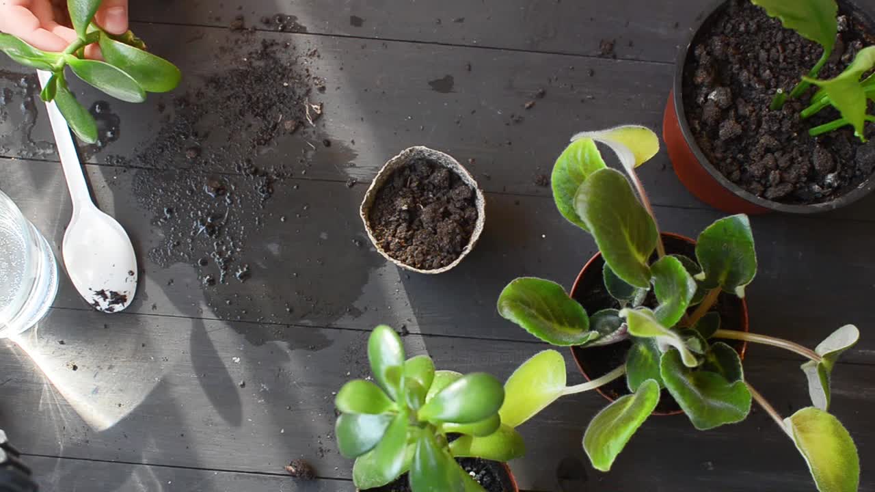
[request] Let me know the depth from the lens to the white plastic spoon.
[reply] 49.9 cm
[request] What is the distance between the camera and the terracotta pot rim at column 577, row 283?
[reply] 44.0 cm
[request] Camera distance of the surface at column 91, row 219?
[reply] 50.0 cm
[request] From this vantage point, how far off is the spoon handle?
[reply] 49.9 cm
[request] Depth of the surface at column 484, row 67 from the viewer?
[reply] 50.3 cm
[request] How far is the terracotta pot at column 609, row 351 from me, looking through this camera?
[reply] 44.4 cm
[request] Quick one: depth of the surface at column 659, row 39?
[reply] 50.2 cm
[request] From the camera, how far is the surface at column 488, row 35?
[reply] 50.5 cm
